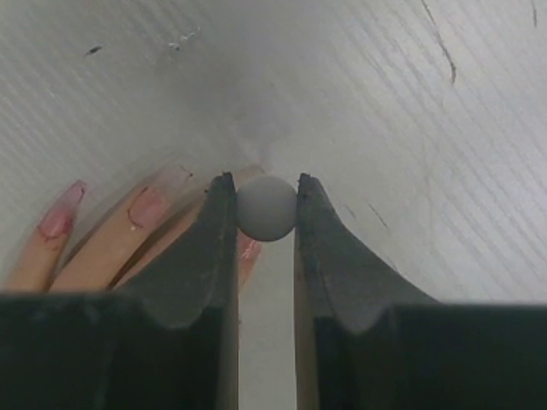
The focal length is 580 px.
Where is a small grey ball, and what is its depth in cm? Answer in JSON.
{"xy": [266, 199], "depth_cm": 13.5}
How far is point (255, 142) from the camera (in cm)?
18.3
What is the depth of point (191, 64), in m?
0.173
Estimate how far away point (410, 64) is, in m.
0.173
